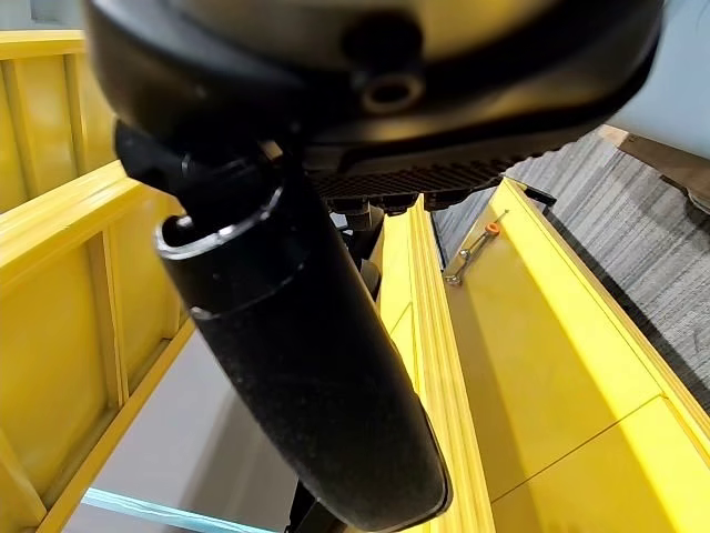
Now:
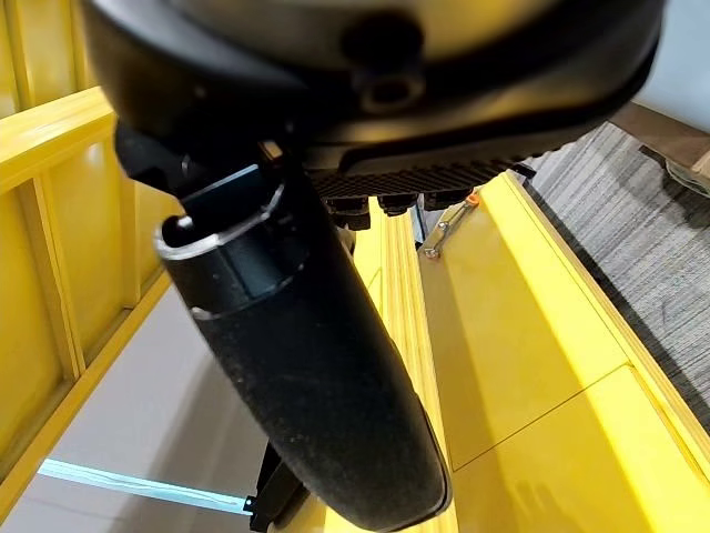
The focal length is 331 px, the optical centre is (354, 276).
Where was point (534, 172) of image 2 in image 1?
[554, 200]
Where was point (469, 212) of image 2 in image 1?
[490, 241]
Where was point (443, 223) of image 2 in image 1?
[464, 251]
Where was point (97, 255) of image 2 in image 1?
[145, 292]
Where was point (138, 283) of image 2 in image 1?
[177, 316]
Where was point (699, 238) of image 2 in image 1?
out of view
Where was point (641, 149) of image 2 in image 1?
[662, 178]
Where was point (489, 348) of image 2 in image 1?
[517, 377]
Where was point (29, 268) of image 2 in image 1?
[90, 306]
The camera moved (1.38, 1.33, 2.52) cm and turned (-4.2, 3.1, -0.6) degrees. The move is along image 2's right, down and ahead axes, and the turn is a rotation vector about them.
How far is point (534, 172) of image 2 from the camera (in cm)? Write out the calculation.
In image 1: (554, 200)
Lens distortion: small
Corrected for the turn = (554, 200) rotated by (4.2, -3.1, 0.6) degrees = (535, 179)
Shift in y = 179 - 172 = 7 px, too small to triangulate
Depth ≈ 116.8 cm
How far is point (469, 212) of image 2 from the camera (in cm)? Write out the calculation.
In image 1: (490, 241)
Lens distortion: small
Corrected for the turn = (490, 241) rotated by (4.2, -3.1, 0.6) degrees = (471, 219)
Shift in y = 219 - 212 = 7 px, too small to triangulate
Depth ≈ 109.1 cm
